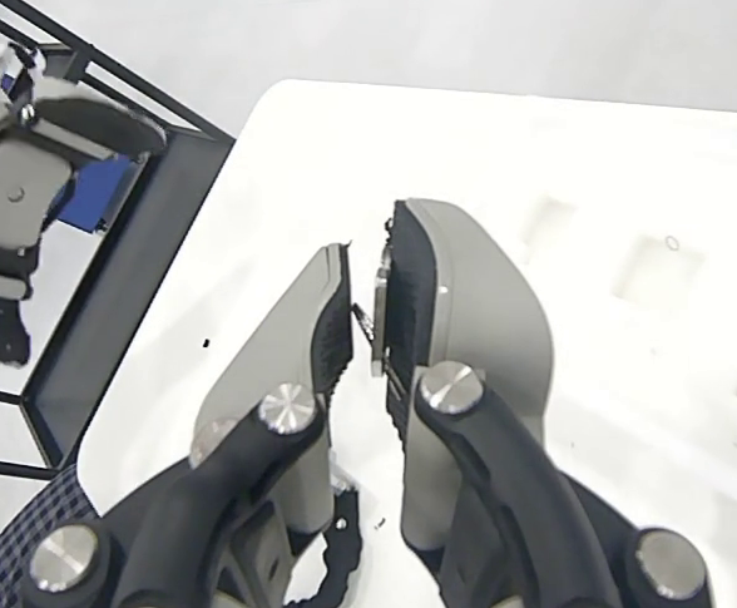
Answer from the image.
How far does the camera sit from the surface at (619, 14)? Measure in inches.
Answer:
Close to 48.7 inches.
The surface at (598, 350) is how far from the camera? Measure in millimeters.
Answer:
The camera is 400 millimeters from the surface at (598, 350).
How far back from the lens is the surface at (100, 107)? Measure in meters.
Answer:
0.277 meters.
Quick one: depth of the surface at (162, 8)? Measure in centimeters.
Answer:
It's about 304.6 centimeters away.
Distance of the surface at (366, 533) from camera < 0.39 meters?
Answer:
no
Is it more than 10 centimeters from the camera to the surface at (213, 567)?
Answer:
no
